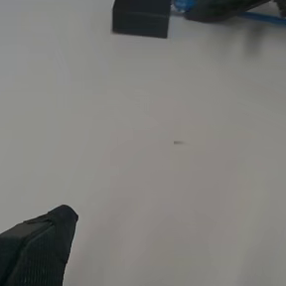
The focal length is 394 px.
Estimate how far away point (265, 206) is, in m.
0.201
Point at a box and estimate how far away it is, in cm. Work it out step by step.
Location: (144, 20)
Endpoints: (114, 4), (170, 11)
Apparent size = √((170 - 114)² + (11 - 4)²) = 56 px
Physical size ≈ 4.3 cm
Depth = focal length × physical size / apparent size = 394 × 4.3 / 56 = 30.3 cm
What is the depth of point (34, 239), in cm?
7.8
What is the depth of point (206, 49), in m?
0.289
